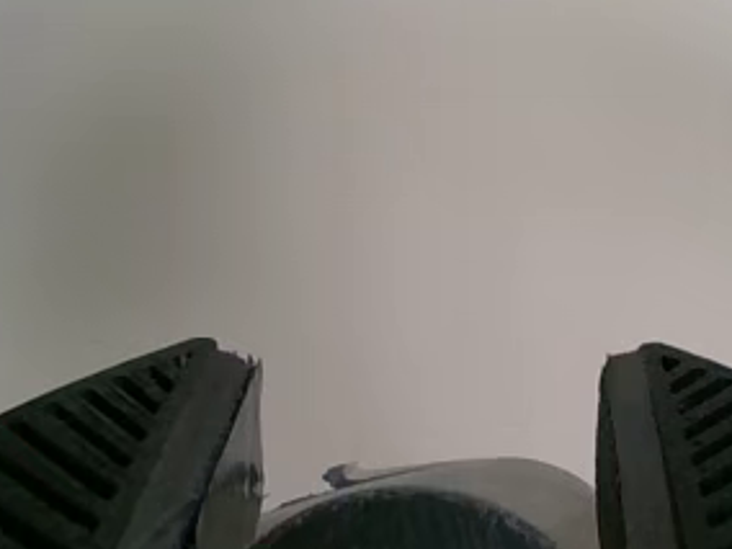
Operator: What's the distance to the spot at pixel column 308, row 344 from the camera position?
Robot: 0.364 m
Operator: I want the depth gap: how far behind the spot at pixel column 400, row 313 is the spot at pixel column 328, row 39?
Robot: 0.063 m
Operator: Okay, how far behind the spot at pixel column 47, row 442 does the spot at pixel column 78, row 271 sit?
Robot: 0.281 m
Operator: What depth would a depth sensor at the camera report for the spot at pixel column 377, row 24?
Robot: 0.433 m
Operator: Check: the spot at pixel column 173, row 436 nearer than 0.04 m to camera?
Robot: nope
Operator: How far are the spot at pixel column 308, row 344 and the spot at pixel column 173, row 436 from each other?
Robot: 0.257 m
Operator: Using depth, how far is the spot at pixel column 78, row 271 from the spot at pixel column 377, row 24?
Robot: 0.160 m
